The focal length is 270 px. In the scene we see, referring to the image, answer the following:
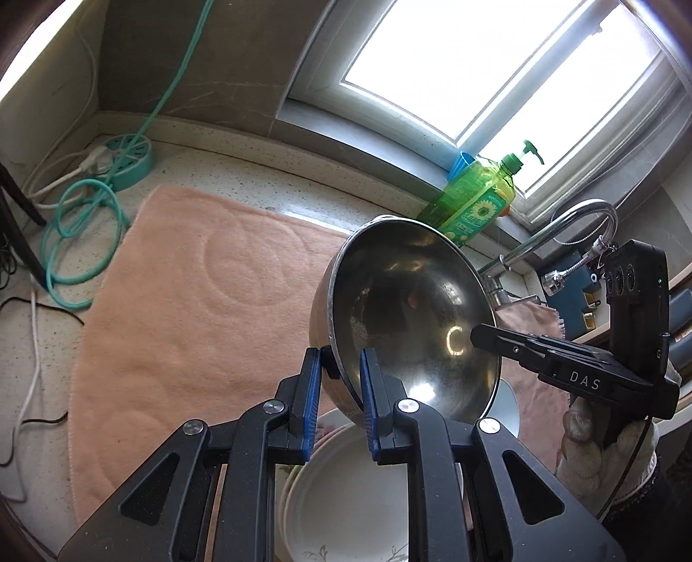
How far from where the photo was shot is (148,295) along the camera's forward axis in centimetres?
20.6

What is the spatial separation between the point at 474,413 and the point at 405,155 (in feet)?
1.59

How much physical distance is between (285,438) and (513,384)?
47.5 centimetres

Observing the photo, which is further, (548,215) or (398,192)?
(548,215)

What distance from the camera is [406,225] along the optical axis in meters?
0.18

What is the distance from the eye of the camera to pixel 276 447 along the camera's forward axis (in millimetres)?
64

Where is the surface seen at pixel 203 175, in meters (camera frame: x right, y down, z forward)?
(-0.211, -0.172, 0.344)

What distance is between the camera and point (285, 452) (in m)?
0.06

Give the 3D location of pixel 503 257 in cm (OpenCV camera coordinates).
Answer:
(29.9, -5.4, 42.3)

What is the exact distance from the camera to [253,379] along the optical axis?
221 millimetres

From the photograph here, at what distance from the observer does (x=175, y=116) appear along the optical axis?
31.1cm

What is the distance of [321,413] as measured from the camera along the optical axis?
235mm

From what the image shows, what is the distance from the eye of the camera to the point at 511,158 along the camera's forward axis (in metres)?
0.32

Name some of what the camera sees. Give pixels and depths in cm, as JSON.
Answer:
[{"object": "peach towel", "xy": [194, 281], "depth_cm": 23.6}, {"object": "large steel bowl", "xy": [411, 320], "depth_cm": 19.0}, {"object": "teal power strip", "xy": [129, 156], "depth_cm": 26.1}]

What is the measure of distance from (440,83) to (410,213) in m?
0.30

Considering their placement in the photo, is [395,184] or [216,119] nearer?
[216,119]

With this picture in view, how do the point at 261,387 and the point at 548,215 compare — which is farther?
the point at 548,215

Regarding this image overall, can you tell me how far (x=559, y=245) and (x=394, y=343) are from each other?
2.465 ft
